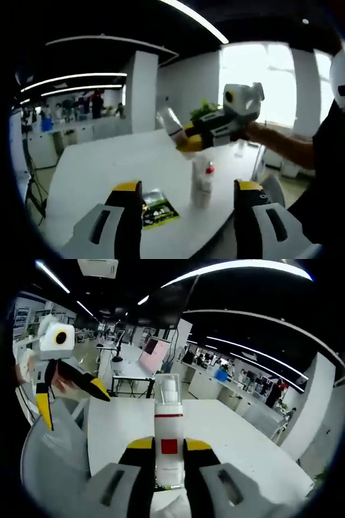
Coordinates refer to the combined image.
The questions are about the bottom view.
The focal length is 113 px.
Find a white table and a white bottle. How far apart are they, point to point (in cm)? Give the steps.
White table: pixel (231, 432), depth ≈ 63.1 cm
White bottle: pixel (168, 404), depth ≈ 11.1 cm
Difference in the image plane ≈ 49.2 cm
Depth difference = 63.1 - 11.1 = 52.0 cm
Total distance = √(difference in the image plane² + depth difference²) = √(49.2² + 52.0²) = 71.6 cm
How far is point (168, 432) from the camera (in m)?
0.10
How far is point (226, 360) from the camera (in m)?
4.72
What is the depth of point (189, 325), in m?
4.48
